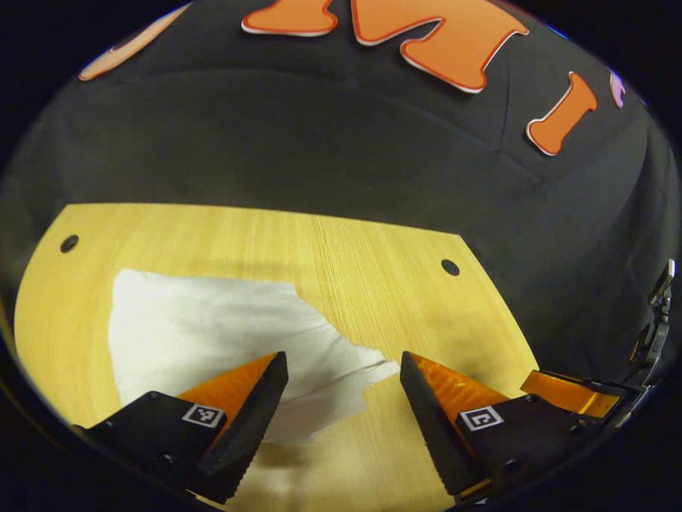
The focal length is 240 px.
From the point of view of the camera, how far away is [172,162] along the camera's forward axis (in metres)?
0.29

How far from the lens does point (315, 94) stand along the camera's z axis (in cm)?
25.2

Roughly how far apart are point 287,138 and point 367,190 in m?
0.20

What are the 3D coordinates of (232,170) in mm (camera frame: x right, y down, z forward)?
(-182, -164, 345)

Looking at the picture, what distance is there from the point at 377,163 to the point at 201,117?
0.999 feet

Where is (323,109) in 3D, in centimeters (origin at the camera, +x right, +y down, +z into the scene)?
(-2.7, -23.7, 27.7)

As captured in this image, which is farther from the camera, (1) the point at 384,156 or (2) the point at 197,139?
(1) the point at 384,156

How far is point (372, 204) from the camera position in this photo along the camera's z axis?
0.49 meters

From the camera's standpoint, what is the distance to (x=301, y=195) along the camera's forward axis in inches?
17.12

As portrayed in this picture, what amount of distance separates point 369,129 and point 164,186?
1.252 ft

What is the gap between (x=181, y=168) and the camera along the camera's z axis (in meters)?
0.31

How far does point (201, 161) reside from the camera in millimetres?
311

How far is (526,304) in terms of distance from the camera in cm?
62.2

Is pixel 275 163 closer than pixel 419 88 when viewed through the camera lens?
No

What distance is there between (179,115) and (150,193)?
7.89 inches

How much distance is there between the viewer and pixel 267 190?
0.41m

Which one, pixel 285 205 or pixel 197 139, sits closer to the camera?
pixel 197 139

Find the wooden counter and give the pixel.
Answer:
[375, 284]
